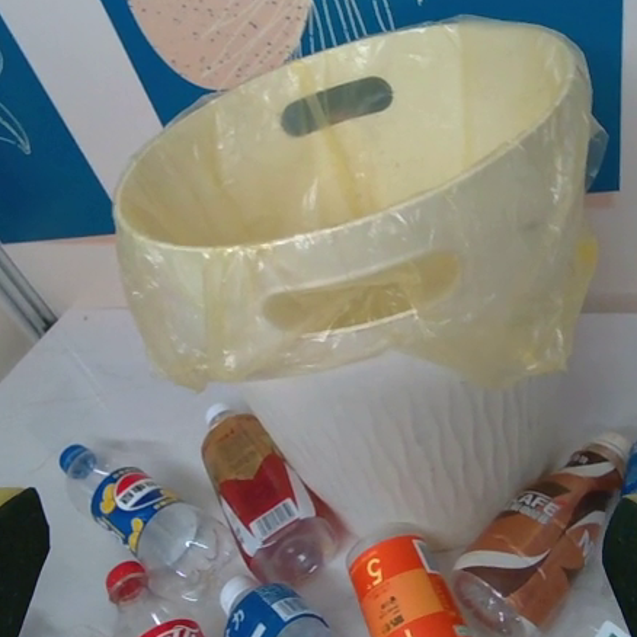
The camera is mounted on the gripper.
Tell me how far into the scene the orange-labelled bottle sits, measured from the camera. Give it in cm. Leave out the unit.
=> 34.2
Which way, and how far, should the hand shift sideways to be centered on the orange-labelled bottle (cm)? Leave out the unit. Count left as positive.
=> -5.3
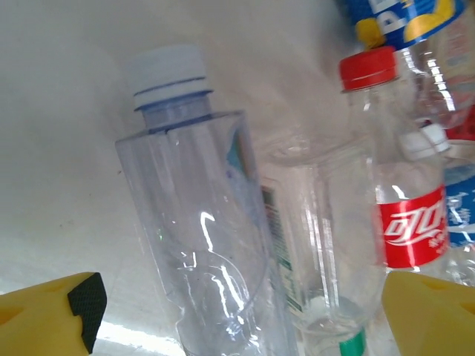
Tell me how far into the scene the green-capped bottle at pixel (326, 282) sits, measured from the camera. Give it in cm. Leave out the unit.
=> 15.8
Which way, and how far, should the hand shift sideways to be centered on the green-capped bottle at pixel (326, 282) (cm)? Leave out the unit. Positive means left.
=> -4.6
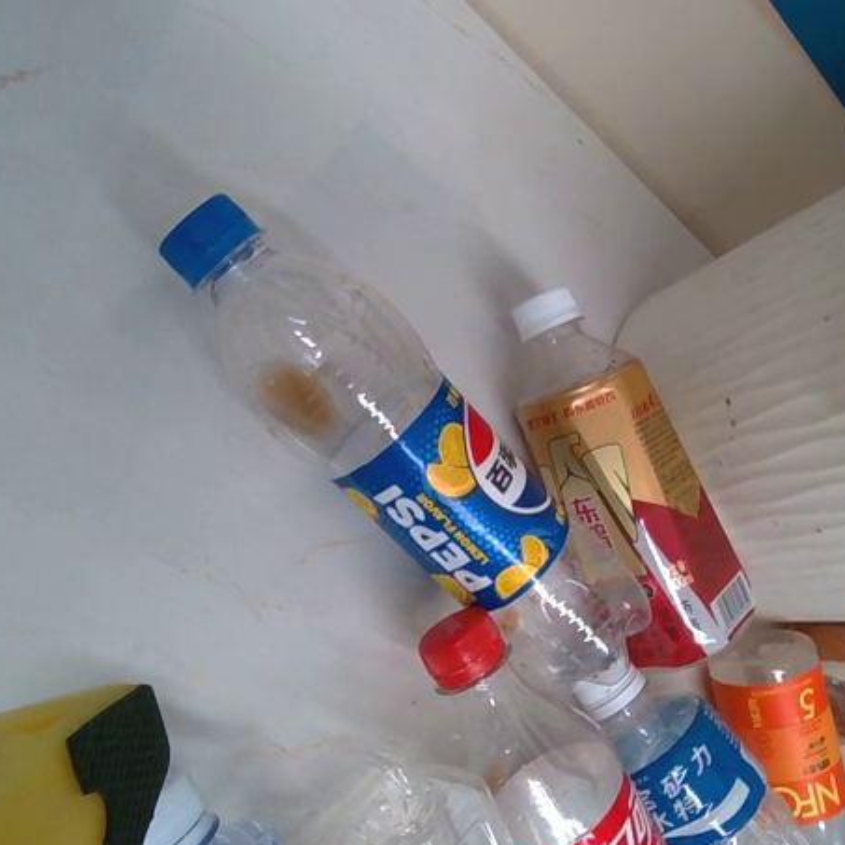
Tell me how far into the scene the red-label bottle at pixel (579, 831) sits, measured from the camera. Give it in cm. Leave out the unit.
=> 25.6
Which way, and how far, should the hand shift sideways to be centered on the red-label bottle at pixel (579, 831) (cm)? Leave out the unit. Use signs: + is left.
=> -2.1
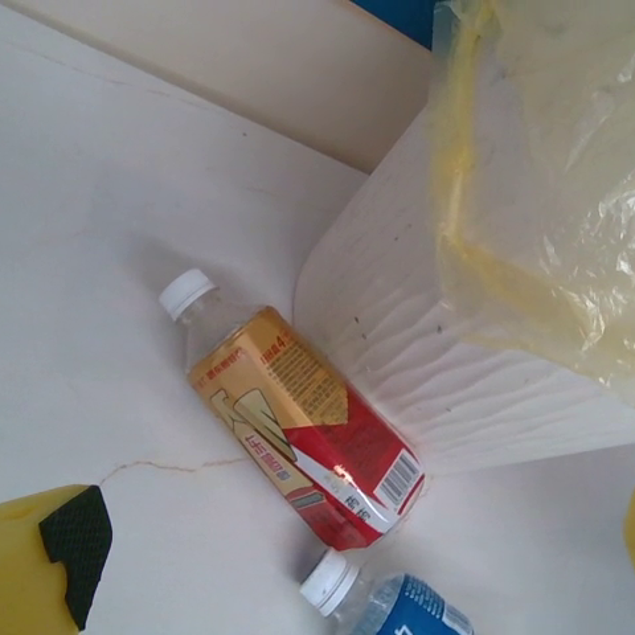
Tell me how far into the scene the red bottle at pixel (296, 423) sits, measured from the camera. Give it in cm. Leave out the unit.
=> 27.2
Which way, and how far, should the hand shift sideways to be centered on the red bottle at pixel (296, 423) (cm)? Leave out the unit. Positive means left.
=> 3.4
